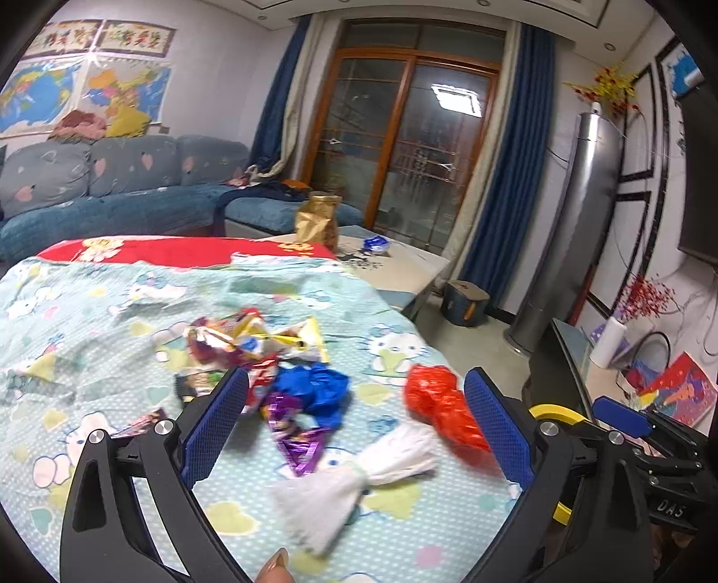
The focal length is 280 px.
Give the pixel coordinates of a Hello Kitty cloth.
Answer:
(90, 314)

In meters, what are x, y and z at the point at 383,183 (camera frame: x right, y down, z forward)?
(0.241, -1.020, 2.385)

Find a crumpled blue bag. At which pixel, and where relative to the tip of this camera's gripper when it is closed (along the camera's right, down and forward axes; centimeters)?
(316,393), offset (-3.6, 5.4, 10.5)

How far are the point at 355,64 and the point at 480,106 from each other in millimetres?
1333

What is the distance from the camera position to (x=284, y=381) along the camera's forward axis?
233mm

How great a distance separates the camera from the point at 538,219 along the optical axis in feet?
5.675

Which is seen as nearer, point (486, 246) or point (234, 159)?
point (486, 246)

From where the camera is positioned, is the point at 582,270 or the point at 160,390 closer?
the point at 160,390

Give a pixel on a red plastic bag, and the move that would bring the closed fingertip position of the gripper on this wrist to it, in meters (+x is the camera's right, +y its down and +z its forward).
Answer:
(442, 406), offset (0.078, 0.066, 0.097)

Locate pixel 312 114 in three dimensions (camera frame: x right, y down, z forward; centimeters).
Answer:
(-45.6, -182.6, 233.1)

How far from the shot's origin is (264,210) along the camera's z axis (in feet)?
5.654

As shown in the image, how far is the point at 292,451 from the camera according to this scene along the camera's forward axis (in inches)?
7.17

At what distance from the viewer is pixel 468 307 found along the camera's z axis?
1741 millimetres

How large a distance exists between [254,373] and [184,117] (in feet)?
10.397

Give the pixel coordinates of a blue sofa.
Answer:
(112, 197)

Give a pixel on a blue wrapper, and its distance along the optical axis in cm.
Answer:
[376,243], 133.1 cm

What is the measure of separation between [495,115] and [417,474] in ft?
7.322

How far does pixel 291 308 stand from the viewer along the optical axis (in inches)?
14.18

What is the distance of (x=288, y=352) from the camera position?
0.290 meters

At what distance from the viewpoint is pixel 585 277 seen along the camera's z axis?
4.635ft

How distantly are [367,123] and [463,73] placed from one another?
3.528ft

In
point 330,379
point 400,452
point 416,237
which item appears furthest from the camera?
point 416,237

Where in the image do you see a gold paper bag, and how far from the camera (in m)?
(319, 219), 1.045 m
